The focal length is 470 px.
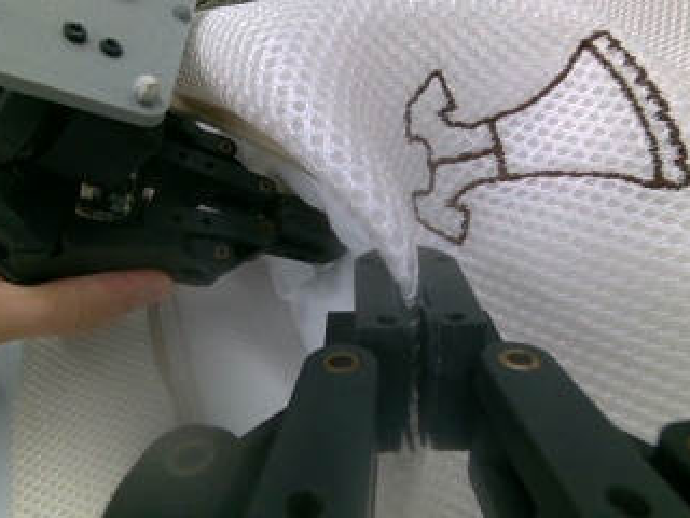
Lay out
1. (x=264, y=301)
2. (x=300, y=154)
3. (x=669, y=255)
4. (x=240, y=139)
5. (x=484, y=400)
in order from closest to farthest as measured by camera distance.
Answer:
(x=484, y=400) < (x=300, y=154) < (x=669, y=255) < (x=240, y=139) < (x=264, y=301)

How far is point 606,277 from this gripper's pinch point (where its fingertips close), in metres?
0.07

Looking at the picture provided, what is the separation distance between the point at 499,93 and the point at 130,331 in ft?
0.65

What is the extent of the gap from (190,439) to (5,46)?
0.345ft

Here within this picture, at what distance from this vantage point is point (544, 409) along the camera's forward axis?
0.06 meters

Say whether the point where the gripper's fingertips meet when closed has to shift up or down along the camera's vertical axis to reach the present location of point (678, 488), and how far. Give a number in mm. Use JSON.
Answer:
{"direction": "down", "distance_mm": 22}

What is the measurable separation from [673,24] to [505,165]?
0.420ft

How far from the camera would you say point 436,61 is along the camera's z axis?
175 millimetres

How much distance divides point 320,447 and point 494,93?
158 mm

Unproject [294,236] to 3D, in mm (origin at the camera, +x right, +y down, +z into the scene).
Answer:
(-20, -9, 192)

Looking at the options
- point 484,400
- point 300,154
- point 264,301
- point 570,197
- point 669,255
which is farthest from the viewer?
point 264,301

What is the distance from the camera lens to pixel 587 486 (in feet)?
0.16

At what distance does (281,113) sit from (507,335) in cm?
9.2

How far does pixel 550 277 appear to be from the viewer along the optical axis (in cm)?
14.2

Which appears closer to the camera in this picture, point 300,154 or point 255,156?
point 300,154

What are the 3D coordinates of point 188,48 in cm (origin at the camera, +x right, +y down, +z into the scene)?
(-5.0, -6.8, 15.2)

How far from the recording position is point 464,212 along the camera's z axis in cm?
16.4

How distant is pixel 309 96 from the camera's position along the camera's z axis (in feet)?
0.37

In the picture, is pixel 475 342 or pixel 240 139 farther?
pixel 240 139

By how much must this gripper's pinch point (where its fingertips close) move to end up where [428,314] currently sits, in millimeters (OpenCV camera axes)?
(3, 4, -25)

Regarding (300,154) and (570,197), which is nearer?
(300,154)

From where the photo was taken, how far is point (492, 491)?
70 millimetres

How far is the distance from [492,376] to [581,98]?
0.518 ft

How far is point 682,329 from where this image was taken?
11.8 centimetres

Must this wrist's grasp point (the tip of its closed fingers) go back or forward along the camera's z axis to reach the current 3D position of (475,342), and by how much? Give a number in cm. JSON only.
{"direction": "back", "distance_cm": 3.1}

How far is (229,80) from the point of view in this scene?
0.431ft

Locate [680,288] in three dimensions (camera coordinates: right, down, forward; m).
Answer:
(0.100, 0.009, 0.136)
